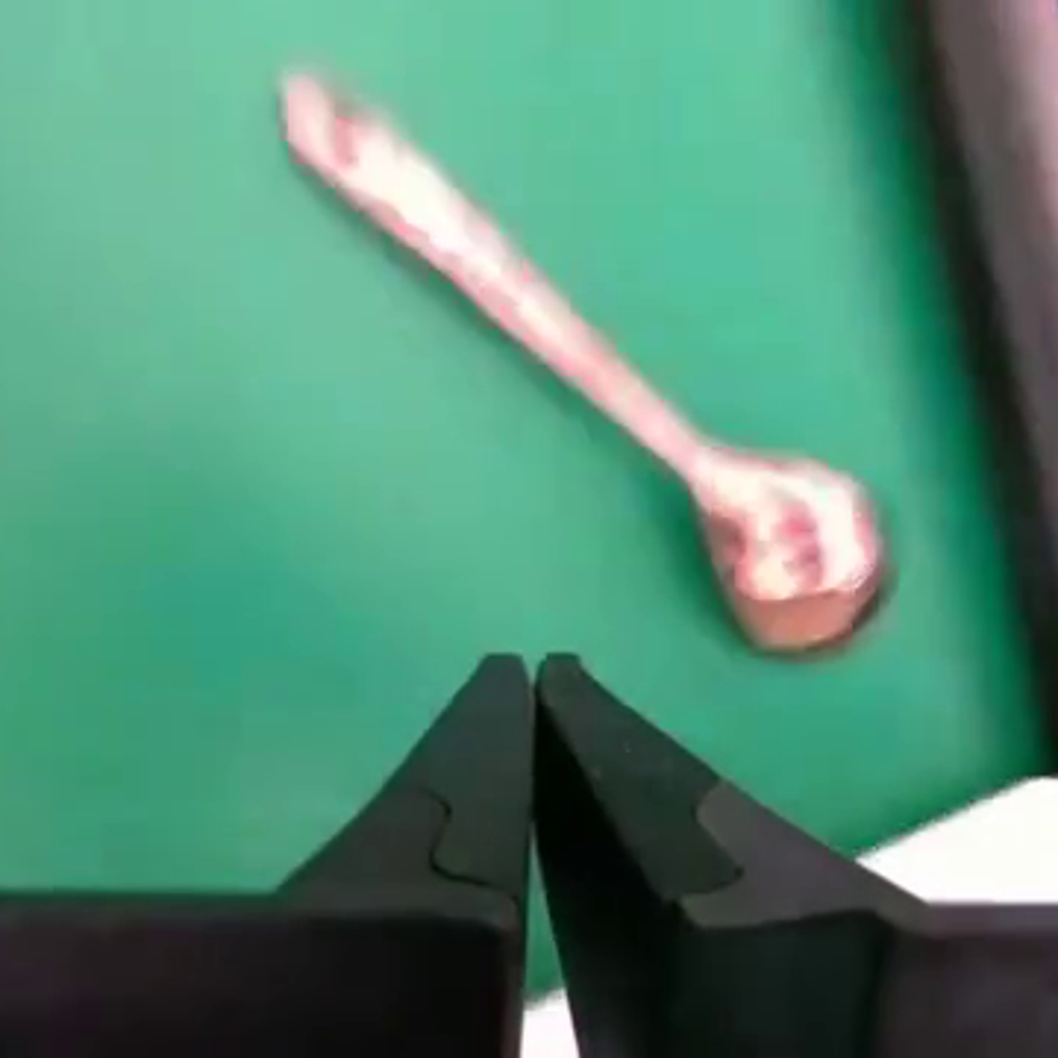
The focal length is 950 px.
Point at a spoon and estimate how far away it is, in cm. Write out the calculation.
Pixel: (786, 512)
Edges: (418, 151), (859, 620)
Size in the image = √((859 − 418)² + (620 − 151)²) = 644 px
Actual size ≈ 12.1 cm
Distance = focal length × actual size / size in the image = 950 × 12.1 / 644 = 17.8 cm
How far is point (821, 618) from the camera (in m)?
0.183
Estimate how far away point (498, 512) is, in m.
0.166
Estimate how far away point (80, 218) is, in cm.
14.3
